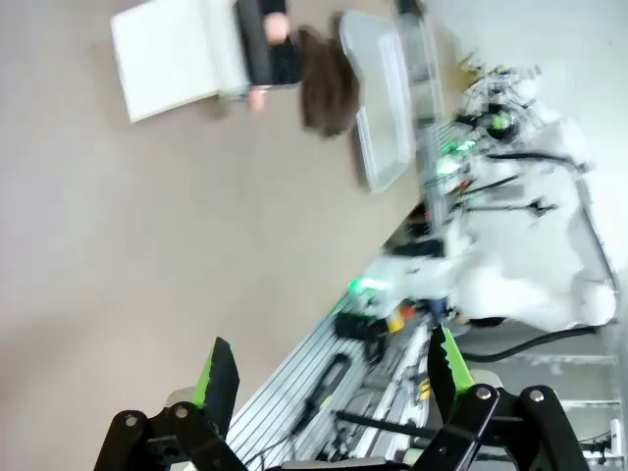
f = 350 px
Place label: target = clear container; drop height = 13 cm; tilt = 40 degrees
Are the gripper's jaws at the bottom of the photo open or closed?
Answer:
The gripper is open, with a wide gap between its two jaws.
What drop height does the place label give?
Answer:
The label gives a drop height of 13 cm.
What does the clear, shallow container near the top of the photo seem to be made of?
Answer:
Translucent plastic
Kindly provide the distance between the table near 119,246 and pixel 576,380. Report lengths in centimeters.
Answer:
408.4 centimeters
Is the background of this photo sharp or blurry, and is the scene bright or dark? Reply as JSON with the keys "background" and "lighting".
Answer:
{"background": "blurry", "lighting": "bright"}
